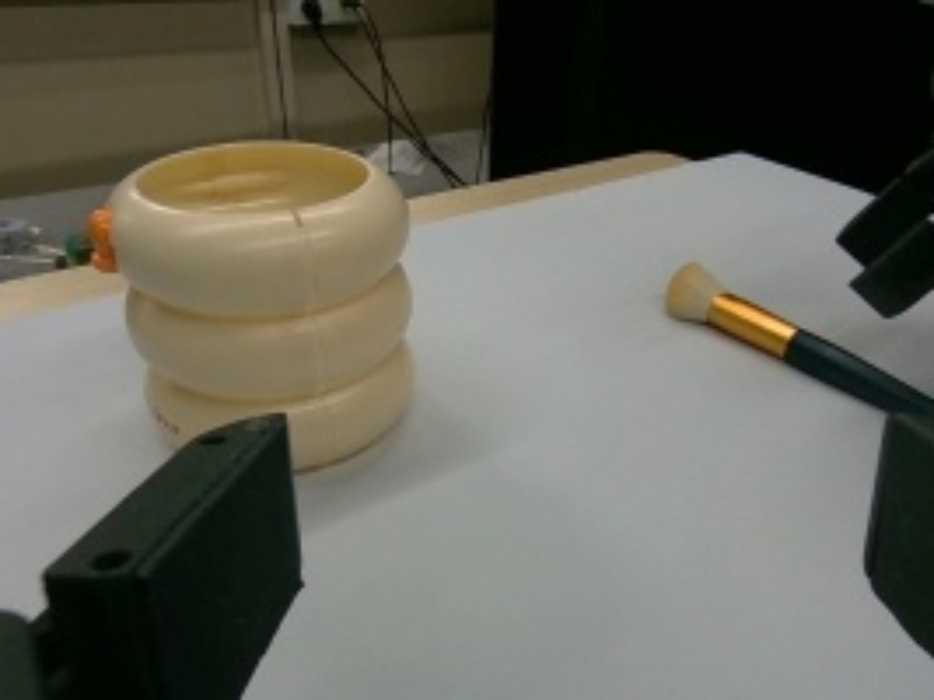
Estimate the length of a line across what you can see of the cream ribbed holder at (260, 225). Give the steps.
Real size ≈ 9.5 cm
Opposite edges: (127, 312), (410, 300)
Size in pixels = sqrt((410 - 127)^2 + (312 - 300)^2) = 283 px
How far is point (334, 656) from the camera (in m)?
0.21
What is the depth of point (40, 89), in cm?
120.2
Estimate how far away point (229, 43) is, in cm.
136.0
